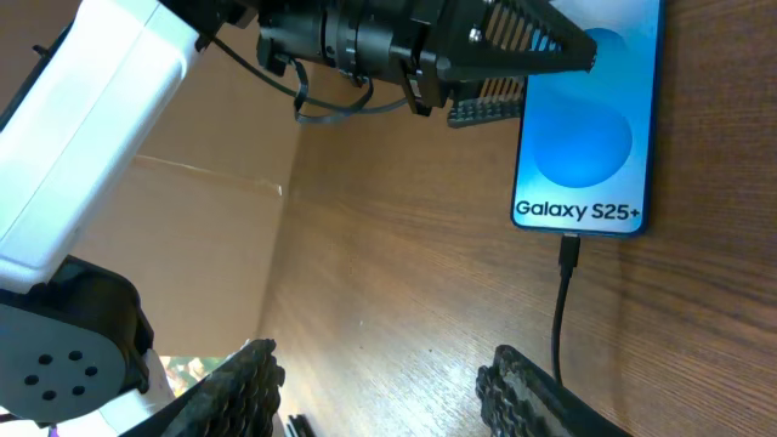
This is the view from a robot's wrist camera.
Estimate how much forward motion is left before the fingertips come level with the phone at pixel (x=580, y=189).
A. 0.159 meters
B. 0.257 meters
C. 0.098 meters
A.

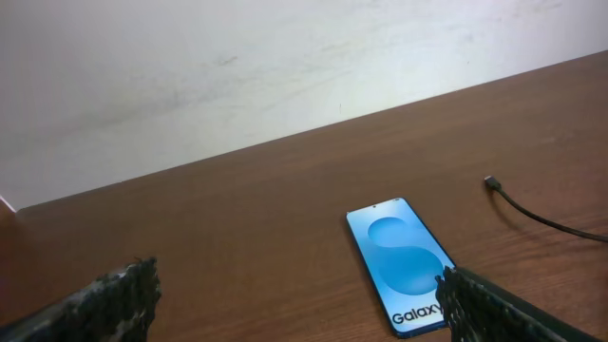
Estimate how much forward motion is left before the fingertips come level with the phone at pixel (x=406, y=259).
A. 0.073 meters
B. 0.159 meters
B.

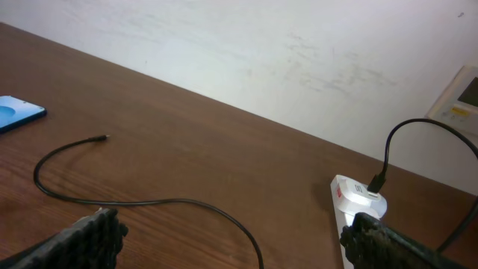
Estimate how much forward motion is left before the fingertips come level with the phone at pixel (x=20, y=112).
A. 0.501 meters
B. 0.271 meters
B.

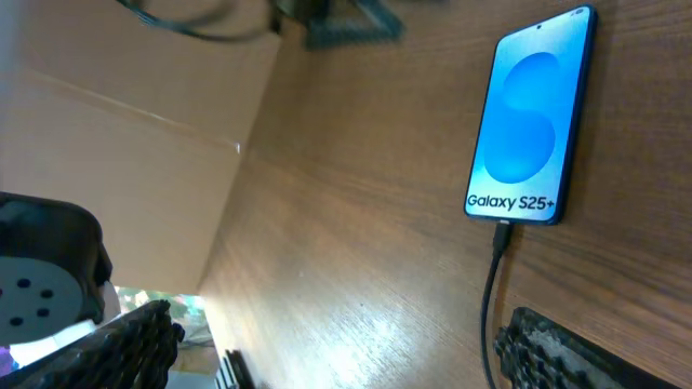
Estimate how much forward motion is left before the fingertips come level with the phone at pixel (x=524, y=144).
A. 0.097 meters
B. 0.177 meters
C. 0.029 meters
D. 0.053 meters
B.

